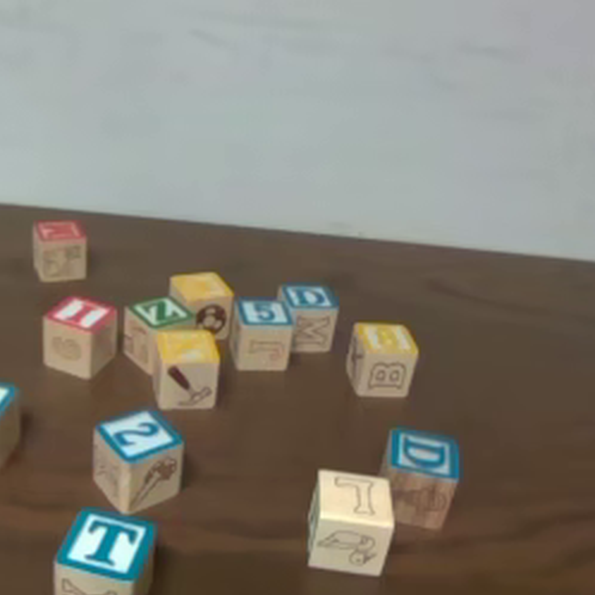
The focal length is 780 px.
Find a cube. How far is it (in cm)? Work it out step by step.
Pixel: (106, 555)
Endpoints: (55, 559), (148, 582)
Size in the image = √((148 - 55)² + (582 - 559)²) = 96 px
True size ≈ 3.4 cm
Depth = focal length · true size / size in the image = 780 · 3.4 / 96 = 27.6 cm
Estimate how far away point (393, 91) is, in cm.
57.5
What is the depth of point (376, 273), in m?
0.577
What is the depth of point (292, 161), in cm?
60.2
